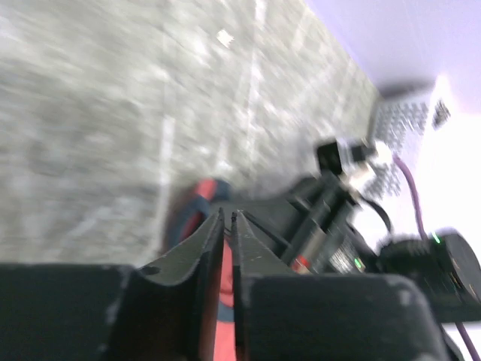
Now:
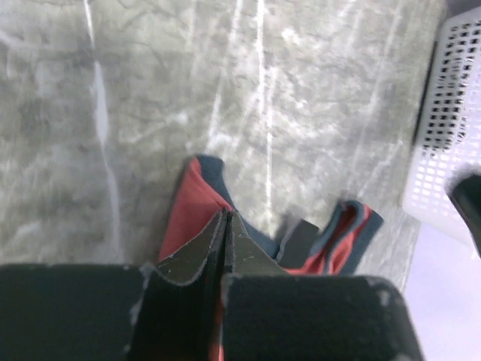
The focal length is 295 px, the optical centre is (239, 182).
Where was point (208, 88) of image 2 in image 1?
[221, 134]
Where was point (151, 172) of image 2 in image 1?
[185, 180]
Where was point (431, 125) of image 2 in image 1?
hidden
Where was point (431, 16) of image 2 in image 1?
[366, 99]
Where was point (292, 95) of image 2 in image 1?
[269, 144]
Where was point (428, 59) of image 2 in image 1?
[366, 129]
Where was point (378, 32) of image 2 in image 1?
[328, 109]
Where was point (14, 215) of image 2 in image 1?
[119, 191]
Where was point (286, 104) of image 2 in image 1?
[265, 149]
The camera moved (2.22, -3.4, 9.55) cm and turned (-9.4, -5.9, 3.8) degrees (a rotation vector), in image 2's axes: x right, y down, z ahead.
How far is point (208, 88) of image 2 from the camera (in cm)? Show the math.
In image 1: (221, 134)
Lens distortion: small
Corrected for the turn = (221, 134) rotated by (9.4, 5.9, -3.8) degrees = (246, 83)
Shift in x = 246 - 208 = 38 px
Pixels from centre = 246 - 239 = 7 px
Depth = (focal length · move right - pixels from centre · move ahead) / shift = (295 · 2.22 - 7 · 9.55) / 38 = (654.9 - 66.85) / 38 = 588.05 / 38 = 15.5 cm
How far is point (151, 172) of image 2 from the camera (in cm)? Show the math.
In image 1: (185, 180)
Lens distortion: small
Corrected for the turn = (185, 180) rotated by (9.4, 5.9, -3.8) degrees = (214, 134)
Shift in x = 214 - 151 = 63 px
Pixels from centre = 214 - 239 = -25 px
Depth = (focal length · move right - pixels from centre · move ahead) / shift = (295 · 2.22 - (-25) · 9.55) / 63 = (654.9 - (-238.75)) / 63 = 893.65 / 63 = 14.2 cm
